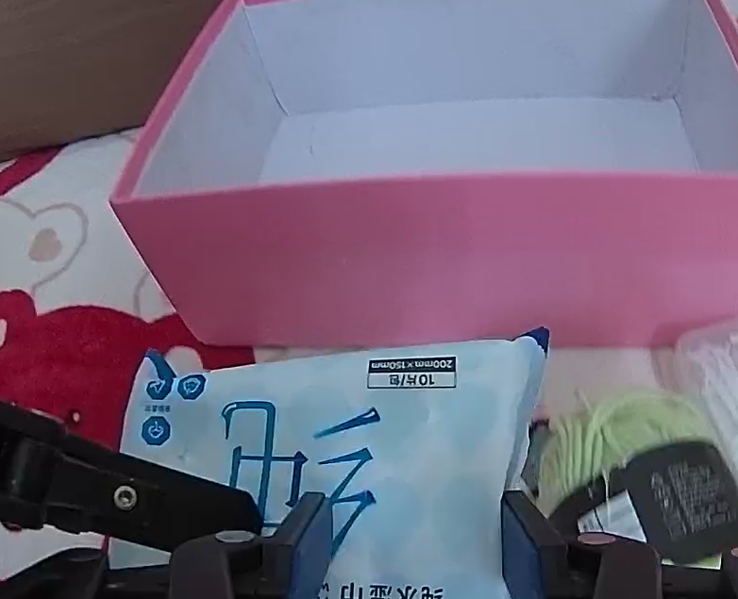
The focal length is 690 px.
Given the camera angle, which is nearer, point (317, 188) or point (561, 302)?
point (317, 188)

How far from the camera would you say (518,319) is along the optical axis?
1.027 feet

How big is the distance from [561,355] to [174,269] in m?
0.18

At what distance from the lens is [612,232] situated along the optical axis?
0.26 meters

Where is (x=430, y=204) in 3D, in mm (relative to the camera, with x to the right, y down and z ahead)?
(23, -36, 266)

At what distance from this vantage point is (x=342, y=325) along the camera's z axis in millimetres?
341

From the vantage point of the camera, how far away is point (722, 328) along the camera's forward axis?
28.0 cm

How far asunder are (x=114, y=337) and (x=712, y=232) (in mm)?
310

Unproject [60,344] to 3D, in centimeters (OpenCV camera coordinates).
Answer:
(-18.1, 2.4, 38.7)

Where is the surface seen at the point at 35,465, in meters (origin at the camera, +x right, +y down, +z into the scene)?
(-0.072, 0.034, 0.137)

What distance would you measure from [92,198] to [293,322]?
8.53 inches

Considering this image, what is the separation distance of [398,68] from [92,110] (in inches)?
9.21

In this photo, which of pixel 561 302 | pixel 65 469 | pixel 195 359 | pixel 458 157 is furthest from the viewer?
pixel 458 157

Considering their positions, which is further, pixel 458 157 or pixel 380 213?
pixel 458 157

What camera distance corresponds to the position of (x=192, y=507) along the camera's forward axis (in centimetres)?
15.4

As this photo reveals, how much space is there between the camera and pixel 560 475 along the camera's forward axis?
0.736ft

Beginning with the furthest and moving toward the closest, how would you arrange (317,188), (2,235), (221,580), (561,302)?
(2,235), (561,302), (317,188), (221,580)

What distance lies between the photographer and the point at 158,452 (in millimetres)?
192

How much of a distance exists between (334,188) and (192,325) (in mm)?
127

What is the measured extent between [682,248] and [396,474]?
16.2 centimetres

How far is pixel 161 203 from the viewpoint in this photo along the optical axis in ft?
0.92

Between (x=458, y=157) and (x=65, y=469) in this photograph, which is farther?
(x=458, y=157)

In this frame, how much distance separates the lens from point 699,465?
0.21 metres
